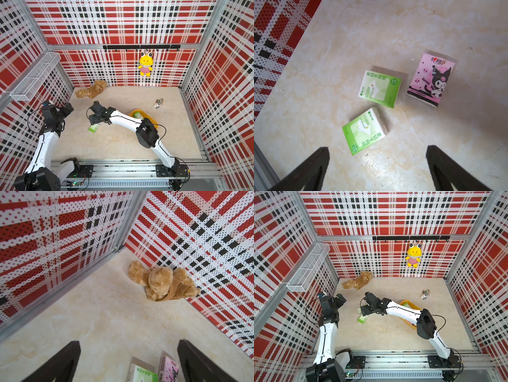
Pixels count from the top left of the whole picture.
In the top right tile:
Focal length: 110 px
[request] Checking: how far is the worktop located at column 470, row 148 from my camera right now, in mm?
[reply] I'd estimate 167 mm.
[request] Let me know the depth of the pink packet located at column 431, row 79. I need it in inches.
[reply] Approximately 6.8 in.
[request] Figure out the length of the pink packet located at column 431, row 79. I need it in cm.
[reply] It comes to about 7.3 cm.
